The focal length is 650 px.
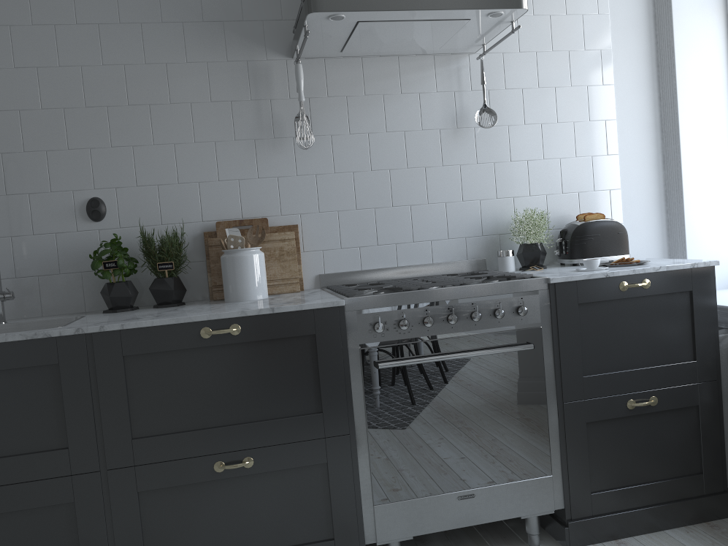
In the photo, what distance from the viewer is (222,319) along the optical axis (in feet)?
7.14

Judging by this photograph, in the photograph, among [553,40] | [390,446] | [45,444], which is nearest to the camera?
[45,444]

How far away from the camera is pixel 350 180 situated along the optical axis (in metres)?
2.87

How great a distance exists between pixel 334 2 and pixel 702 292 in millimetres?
1782

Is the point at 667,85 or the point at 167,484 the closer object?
the point at 167,484

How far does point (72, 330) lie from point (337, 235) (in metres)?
1.19

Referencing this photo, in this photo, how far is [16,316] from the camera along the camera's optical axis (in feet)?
8.59

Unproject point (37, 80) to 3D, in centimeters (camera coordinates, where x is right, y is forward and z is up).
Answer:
(-131, 260, 78)

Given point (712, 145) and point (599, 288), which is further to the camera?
point (712, 145)

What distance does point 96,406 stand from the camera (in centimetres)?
211

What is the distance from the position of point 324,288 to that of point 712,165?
198 cm

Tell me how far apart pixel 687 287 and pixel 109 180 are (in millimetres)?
2359

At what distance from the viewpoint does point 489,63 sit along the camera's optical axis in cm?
298

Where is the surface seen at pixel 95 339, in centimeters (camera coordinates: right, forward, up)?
(-87, 210, -22)

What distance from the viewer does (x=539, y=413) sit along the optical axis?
95.6 inches

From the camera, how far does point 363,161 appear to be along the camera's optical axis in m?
2.88

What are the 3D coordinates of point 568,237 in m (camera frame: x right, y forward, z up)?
(0.92, 2.91, 0.16)

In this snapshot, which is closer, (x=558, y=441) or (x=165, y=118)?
(x=558, y=441)

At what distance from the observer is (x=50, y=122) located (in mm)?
2615

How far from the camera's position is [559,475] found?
2462mm

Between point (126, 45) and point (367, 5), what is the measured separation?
1.06 m

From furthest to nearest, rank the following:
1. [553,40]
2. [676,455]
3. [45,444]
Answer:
[553,40]
[676,455]
[45,444]

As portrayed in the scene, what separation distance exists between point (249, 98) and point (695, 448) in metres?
2.32
